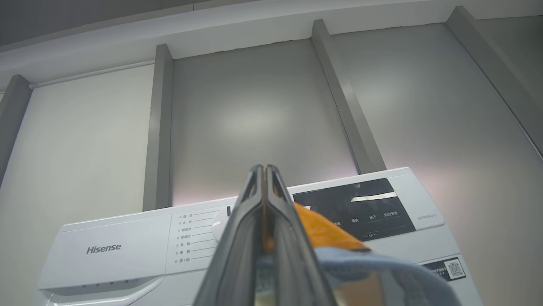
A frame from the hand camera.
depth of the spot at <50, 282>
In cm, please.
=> 26.1 cm.
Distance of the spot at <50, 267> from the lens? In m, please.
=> 0.270 m.
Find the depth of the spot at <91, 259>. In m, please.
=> 0.276 m.
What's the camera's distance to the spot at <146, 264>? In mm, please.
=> 270 mm.
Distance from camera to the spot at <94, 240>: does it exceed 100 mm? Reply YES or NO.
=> YES.
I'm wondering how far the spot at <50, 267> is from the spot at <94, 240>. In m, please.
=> 0.066 m.
